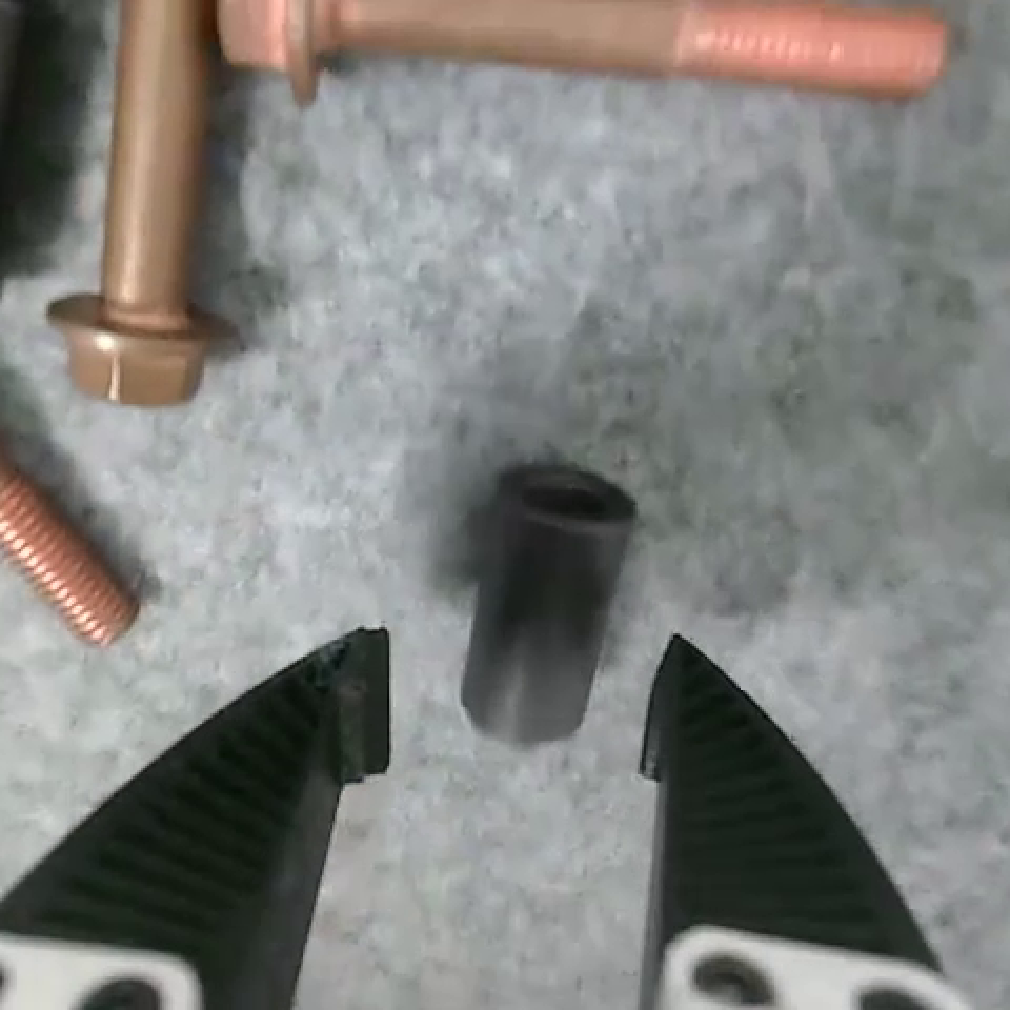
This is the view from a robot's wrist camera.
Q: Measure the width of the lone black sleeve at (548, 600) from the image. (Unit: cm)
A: 1.7 cm
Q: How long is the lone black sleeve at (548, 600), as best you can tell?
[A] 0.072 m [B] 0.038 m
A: [B]
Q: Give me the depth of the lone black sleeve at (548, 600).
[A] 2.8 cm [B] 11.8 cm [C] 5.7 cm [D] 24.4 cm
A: [B]
